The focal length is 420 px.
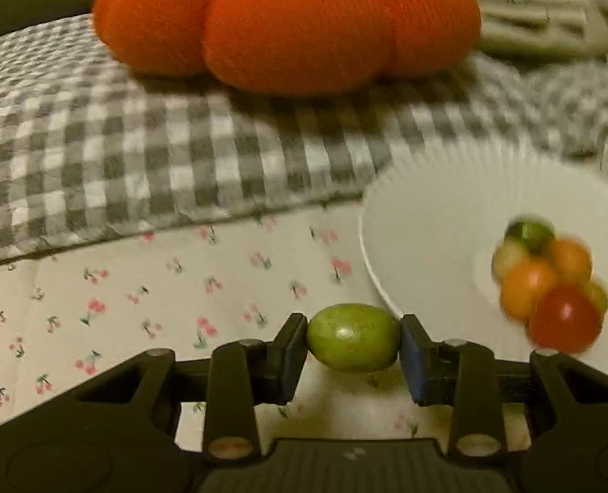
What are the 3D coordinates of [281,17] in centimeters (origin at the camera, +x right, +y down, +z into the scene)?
(-1.7, -14.0, 23.1)

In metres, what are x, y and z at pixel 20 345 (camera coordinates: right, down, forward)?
(-0.172, 0.060, 0.206)

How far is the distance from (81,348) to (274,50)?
209 mm

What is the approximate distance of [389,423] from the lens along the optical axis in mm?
181

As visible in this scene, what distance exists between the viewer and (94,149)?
259 millimetres

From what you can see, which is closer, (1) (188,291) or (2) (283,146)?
(1) (188,291)

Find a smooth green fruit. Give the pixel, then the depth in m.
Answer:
[353,337], 0.143 m

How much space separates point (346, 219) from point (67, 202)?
7.43 inches

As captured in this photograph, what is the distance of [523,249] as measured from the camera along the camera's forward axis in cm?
22.8

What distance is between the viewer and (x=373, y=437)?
17.6 cm

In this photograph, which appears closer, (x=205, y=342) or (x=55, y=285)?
(x=205, y=342)

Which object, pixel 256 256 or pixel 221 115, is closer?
pixel 256 256

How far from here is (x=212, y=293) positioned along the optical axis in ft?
0.772

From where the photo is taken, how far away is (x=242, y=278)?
24.4 cm

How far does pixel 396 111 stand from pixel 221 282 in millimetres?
186

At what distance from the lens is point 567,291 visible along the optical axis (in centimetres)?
17.2

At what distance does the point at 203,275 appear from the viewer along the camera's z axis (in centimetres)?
24.4

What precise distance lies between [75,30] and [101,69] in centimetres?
27.3
